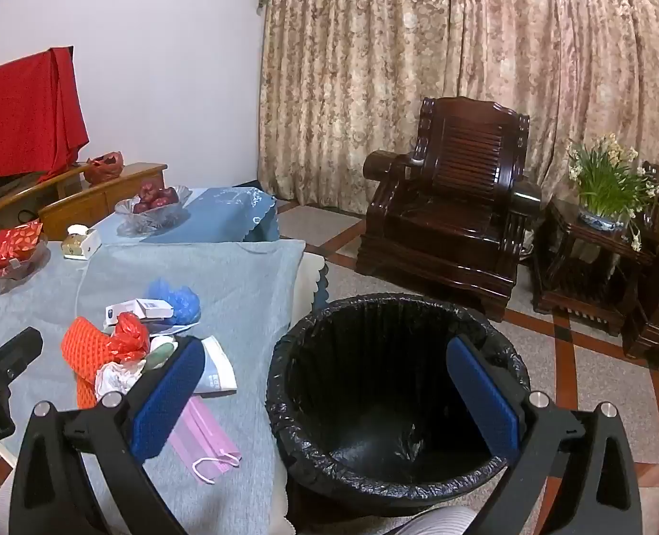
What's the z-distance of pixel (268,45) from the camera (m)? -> 2.05
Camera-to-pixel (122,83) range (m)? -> 1.26
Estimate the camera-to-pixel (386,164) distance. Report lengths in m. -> 1.25
